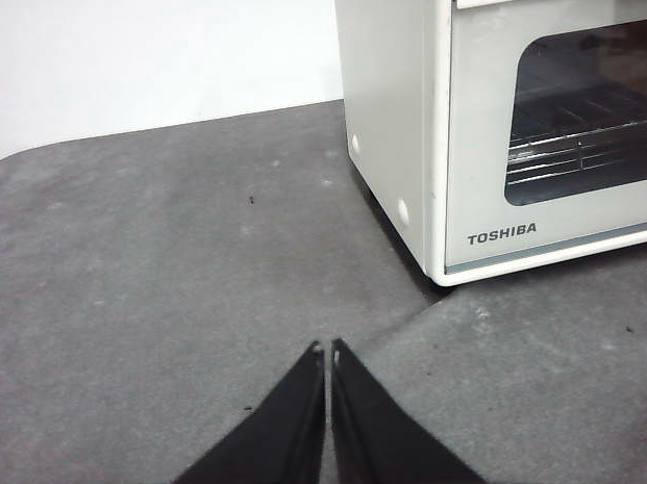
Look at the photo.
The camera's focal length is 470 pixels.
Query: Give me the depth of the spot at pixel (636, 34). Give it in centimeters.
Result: 22.0
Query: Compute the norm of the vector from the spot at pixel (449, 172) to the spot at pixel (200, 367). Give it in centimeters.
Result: 18.2
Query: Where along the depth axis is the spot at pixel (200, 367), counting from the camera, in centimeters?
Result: 28.5
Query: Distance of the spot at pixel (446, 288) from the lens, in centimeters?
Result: 31.9
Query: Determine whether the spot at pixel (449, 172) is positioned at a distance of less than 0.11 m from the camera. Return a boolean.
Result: False
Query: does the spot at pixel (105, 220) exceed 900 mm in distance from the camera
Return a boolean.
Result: False
